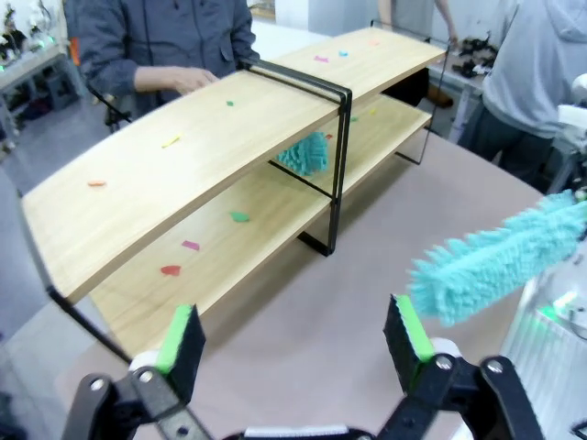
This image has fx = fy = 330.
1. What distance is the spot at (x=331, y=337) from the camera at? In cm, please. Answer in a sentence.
The spot at (x=331, y=337) sits about 56.2 centimetres away.
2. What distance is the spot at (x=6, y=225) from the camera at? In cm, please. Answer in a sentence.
The spot at (x=6, y=225) sits about 181.6 centimetres away.
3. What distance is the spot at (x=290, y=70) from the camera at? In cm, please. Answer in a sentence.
The spot at (x=290, y=70) sits about 45.9 centimetres away.
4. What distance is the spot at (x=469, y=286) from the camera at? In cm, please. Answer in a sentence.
The spot at (x=469, y=286) sits about 33.7 centimetres away.
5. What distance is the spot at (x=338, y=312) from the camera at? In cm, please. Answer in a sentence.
The spot at (x=338, y=312) sits about 59.5 centimetres away.
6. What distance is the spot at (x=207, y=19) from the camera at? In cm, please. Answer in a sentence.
The spot at (x=207, y=19) sits about 71.2 centimetres away.
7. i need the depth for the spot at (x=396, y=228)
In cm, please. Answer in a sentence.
It's about 72.4 centimetres away.
